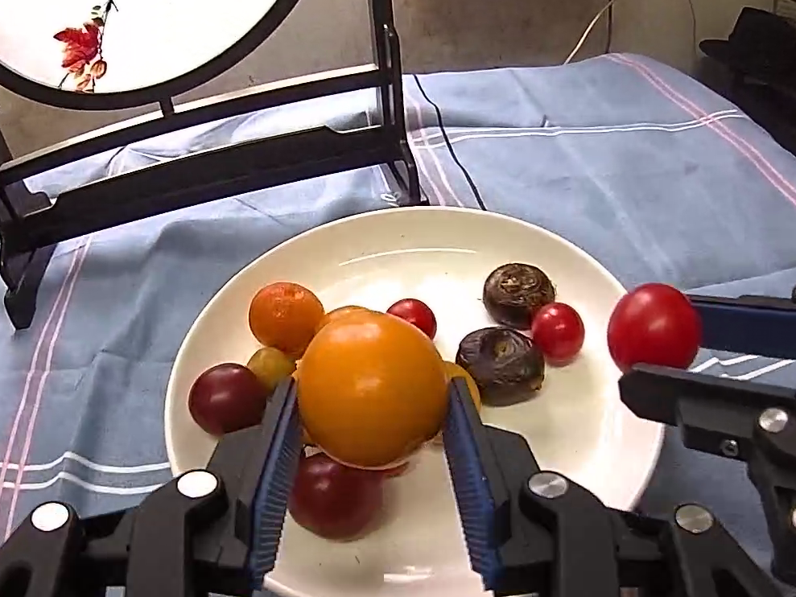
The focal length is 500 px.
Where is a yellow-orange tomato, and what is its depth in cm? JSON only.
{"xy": [370, 374], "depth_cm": 10.1}
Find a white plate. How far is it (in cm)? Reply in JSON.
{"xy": [406, 570], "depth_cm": 18.3}
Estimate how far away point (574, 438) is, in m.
0.221
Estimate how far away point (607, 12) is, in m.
0.947
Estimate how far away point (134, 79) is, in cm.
31.1
